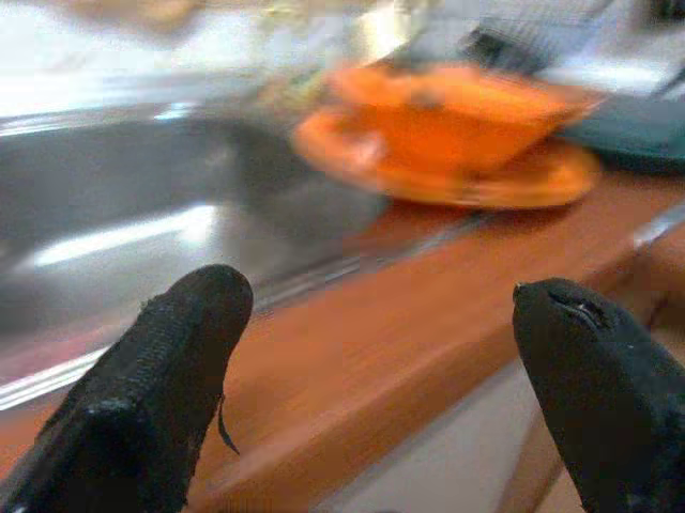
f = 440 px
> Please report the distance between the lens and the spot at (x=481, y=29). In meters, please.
about 0.700 meters
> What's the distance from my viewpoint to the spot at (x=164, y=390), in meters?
about 0.062 meters
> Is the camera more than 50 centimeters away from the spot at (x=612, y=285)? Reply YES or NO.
NO
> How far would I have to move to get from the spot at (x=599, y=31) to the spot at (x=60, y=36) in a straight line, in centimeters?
about 73.4 centimeters
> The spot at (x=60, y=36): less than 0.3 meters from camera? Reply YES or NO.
NO
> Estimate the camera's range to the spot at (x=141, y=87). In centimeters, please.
about 55.4 centimeters
